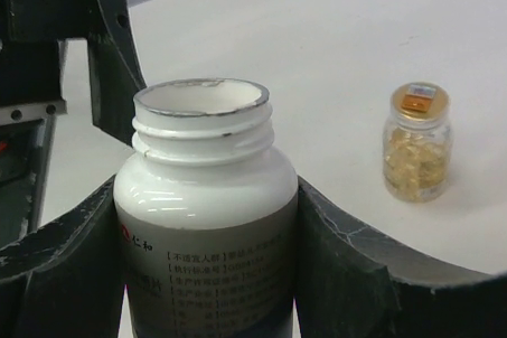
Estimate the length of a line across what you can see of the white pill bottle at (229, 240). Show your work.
Actual size ≈ 4.4 cm
Edge pixels: (121, 240), (294, 240)
Size in pixels = 294 - 121 = 173 px
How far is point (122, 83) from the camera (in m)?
0.223
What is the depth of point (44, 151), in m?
0.540
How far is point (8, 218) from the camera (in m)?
0.473
